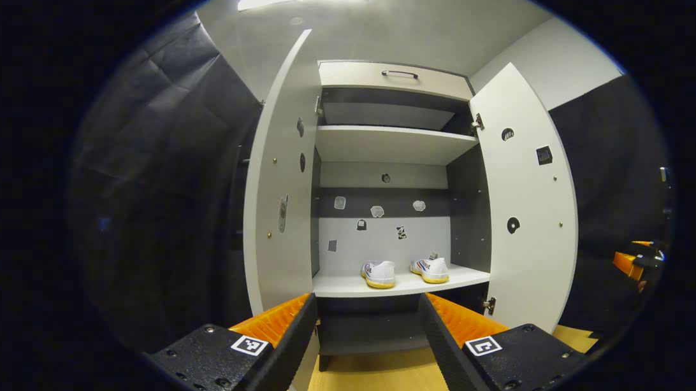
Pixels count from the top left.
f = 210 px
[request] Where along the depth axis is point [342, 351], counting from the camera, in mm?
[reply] About 355 millimeters from the camera.
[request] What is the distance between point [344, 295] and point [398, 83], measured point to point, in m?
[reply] Just about 0.652 meters.
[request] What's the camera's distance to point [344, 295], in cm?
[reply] Around 39.2 centimeters.
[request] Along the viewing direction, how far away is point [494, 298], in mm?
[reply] It's 345 millimeters away.
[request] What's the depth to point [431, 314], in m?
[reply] About 0.103 meters from the camera.
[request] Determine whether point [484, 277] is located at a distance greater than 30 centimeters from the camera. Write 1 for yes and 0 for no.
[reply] 1
